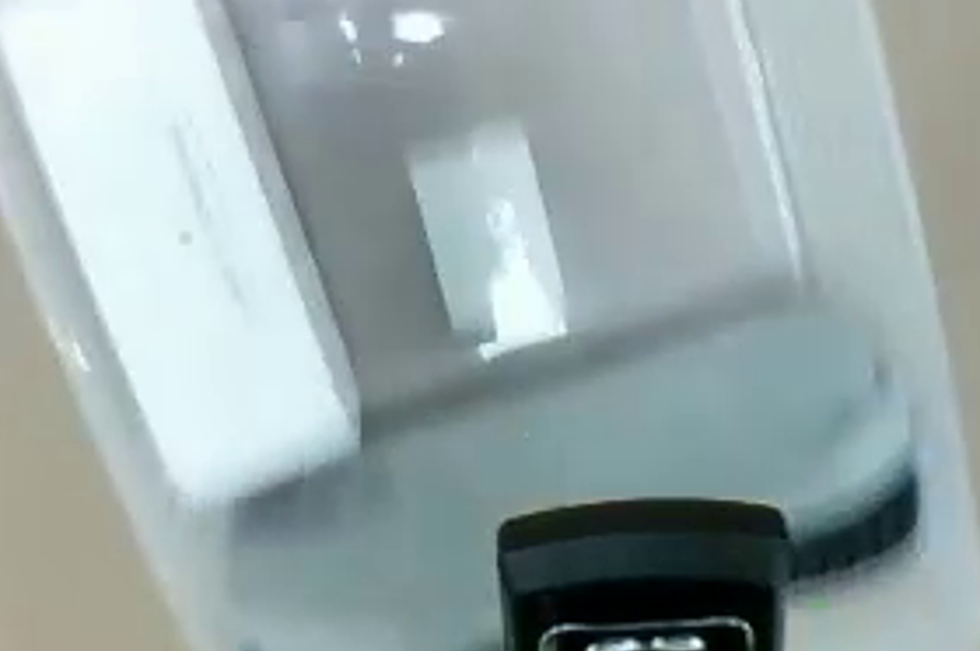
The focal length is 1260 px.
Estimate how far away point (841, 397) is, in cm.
32.8
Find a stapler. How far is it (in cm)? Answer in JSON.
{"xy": [645, 600], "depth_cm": 14.0}
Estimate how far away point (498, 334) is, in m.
0.378
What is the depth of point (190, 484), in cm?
30.3
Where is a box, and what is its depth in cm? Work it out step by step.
Position in the image: (169, 190)
Opposite edges: (73, 254), (277, 178)
Span in pixels = sqrt((277 - 73)^2 + (254 - 178)^2) = 218 px
Actual span ≈ 5.2 cm
Depth = focal length * actual span / span in pixels = 1260 * 5.2 / 218 = 30.1 cm
